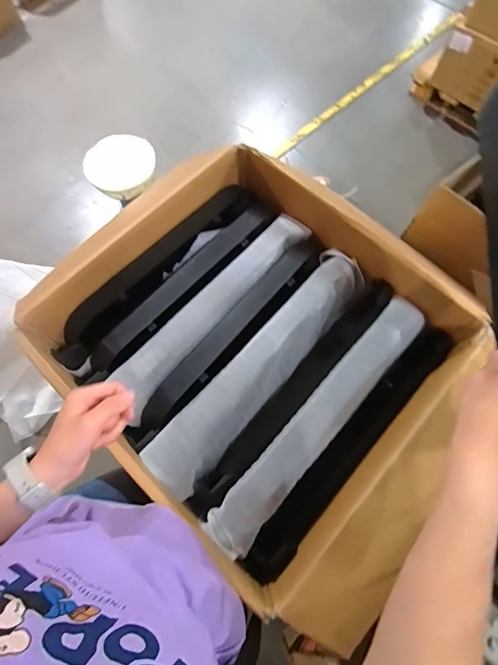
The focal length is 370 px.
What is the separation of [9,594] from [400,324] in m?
0.635

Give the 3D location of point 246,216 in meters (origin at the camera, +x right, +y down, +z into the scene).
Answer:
(-0.005, -0.227, 0.737)

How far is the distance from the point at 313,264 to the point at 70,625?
2.056 ft

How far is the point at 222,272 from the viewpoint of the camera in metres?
0.703

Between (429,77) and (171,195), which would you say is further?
(429,77)

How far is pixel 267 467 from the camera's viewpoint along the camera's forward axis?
0.565m

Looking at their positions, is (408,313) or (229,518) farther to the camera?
(408,313)

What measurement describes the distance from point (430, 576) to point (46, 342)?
2.067ft

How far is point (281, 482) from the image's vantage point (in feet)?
1.813

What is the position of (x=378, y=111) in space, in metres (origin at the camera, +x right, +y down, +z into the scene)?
(0.668, -1.138, 1.949)

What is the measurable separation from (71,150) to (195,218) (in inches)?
54.80

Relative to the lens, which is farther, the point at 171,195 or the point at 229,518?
the point at 171,195

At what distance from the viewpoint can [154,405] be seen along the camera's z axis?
0.618 meters

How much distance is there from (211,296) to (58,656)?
1.779 ft

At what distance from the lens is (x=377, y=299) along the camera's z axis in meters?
0.705

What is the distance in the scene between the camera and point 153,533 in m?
0.406

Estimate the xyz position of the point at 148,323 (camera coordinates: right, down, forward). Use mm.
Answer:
(-178, -15, 658)

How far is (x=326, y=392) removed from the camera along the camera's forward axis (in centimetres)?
61.7

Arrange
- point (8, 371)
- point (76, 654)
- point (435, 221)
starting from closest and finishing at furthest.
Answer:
point (76, 654) < point (435, 221) < point (8, 371)

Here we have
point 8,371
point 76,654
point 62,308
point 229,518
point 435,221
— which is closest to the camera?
point 76,654

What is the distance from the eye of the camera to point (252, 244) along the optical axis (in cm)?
72.1

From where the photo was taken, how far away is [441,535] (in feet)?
1.063

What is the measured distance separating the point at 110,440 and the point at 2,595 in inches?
7.37
